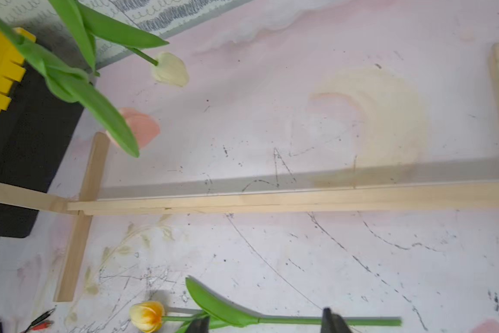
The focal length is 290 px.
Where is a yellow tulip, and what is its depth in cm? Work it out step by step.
Pixel: (149, 311)
Endpoints: (131, 321), (164, 313)
Span in pixels = √((164 - 131)² + (321 - 313)²) = 34 px
Actual span ≈ 4.0 cm
Depth = focal length × actual span / span in pixels = 290 × 4.0 / 34 = 34.1 cm
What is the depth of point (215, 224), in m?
0.383
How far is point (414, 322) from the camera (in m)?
0.254
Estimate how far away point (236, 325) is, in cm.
31.9
